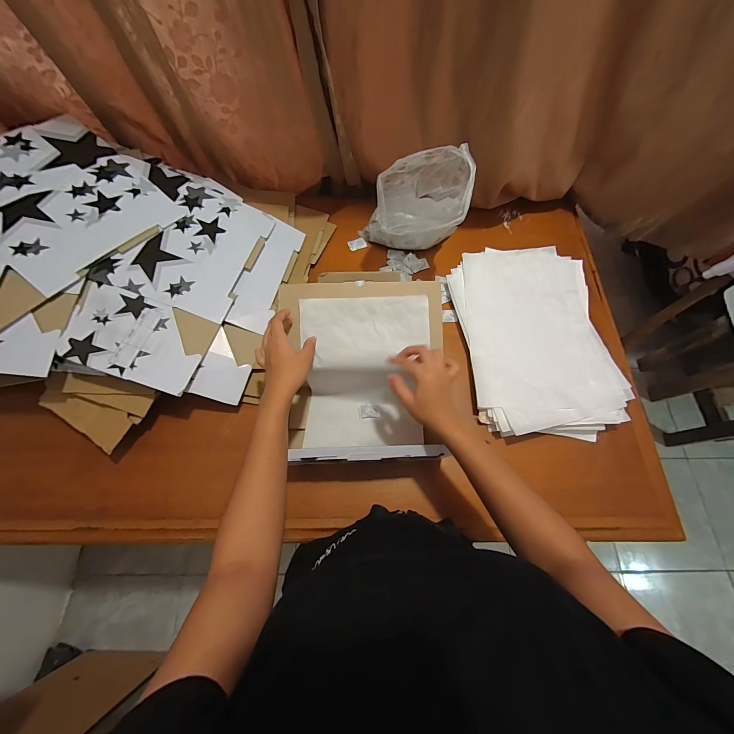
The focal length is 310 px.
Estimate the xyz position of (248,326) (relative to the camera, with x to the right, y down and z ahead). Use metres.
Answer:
(-0.232, -0.079, 0.612)

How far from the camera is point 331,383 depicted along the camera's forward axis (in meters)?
0.614

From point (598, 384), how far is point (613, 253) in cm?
148.2

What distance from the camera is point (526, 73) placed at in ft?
1.584

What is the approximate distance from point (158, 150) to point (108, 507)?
0.769 metres

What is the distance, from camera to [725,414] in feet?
3.884

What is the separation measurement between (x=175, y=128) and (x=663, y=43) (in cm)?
88.8

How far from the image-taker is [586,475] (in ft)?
1.850

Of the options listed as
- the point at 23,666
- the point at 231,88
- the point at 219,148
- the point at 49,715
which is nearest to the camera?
the point at 231,88

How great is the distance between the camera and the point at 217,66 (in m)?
0.538

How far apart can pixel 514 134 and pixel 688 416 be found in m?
1.457

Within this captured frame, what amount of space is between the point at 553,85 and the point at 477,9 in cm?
18.2

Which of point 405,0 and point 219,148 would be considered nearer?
point 405,0

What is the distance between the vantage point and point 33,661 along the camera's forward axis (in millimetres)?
1048

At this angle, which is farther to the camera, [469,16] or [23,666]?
[23,666]

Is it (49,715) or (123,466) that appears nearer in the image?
(123,466)

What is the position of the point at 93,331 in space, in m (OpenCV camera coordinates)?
(-0.455, -0.059, 0.518)

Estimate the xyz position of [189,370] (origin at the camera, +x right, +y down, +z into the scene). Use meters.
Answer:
(-0.306, 0.006, 0.539)

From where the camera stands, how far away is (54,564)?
1128 mm

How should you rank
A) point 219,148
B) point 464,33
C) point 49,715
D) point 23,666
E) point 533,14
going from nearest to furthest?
point 533,14, point 464,33, point 219,148, point 49,715, point 23,666

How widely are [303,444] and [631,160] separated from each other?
0.883 m

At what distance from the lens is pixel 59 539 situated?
1.715ft

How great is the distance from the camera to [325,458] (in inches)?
18.59
